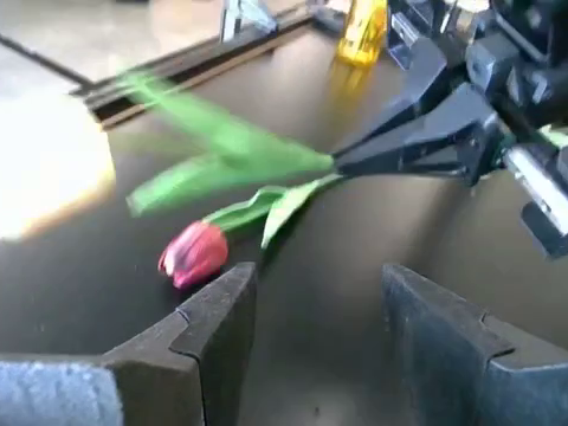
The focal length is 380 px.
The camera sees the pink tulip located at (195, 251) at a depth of 24.8 cm.
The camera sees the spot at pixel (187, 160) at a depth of 35.0 cm.
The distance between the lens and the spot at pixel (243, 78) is 48.4 cm.
